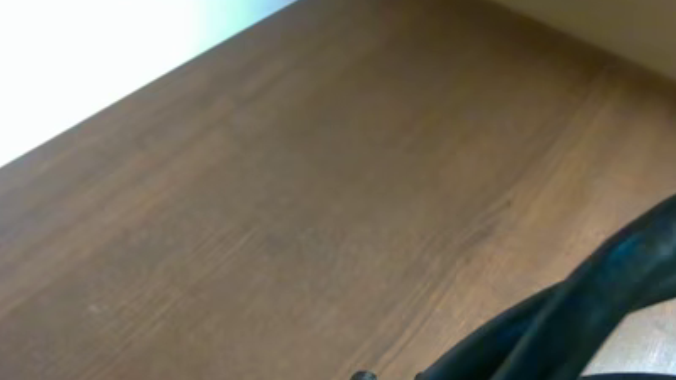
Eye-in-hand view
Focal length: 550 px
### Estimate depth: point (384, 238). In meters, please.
0.529 meters

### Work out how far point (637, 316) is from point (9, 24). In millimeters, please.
620 millimeters

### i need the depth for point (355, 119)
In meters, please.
0.645 meters

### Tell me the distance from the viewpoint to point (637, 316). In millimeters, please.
478 millimeters

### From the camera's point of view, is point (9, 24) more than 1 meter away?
No

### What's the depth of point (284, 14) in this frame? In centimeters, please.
78.8 centimeters

